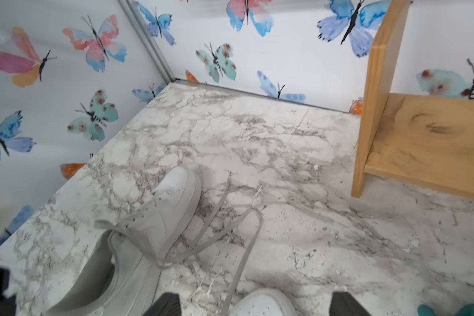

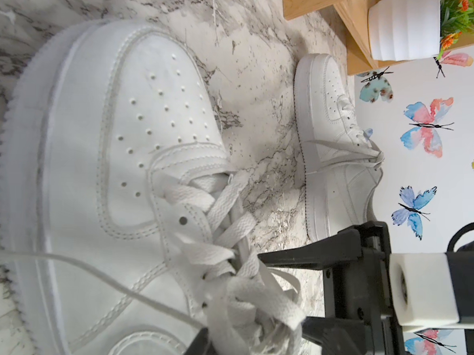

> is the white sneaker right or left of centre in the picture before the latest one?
Left.
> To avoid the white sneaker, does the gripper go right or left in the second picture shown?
Left.
